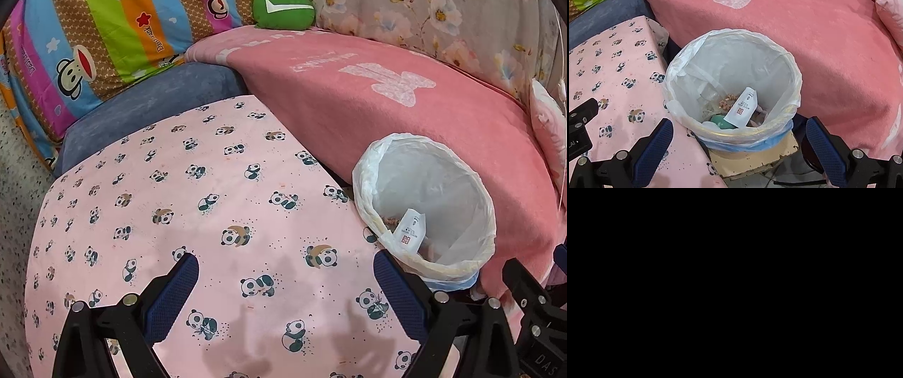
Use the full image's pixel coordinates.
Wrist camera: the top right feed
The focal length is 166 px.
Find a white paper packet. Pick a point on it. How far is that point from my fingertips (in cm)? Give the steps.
Where the fingertips would meet: at (741, 119), depth ≈ 12.9 cm
White paper packet: at (743, 109), depth ≈ 42.1 cm
Forward = object depth − fingertip depth = 42.1 − 12.9 = 29.2 cm
Right of the fingertips ≈ 0.7 cm
Down from the fingertips ≈ 5.5 cm
Distance = √(forward² + right² + down²) = √(29.2² + 0.7² + 5.5²) = 29.7 cm
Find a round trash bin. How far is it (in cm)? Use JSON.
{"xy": [696, 60], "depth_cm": 35.6}
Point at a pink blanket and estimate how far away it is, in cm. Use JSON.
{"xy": [792, 22], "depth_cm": 38.7}
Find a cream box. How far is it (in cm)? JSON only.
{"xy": [754, 158], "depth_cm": 42.9}
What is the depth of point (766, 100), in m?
0.433
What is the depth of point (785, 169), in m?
0.823
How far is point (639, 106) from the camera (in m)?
0.255
